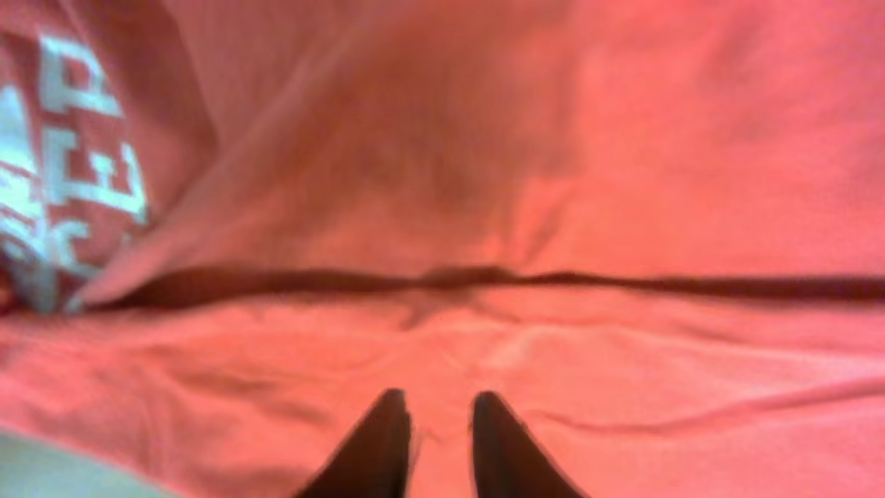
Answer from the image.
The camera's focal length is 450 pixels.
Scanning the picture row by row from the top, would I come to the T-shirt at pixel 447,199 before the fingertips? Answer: yes
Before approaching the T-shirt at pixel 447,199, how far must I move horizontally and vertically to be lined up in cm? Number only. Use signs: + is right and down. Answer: (+0.3, -2.3)
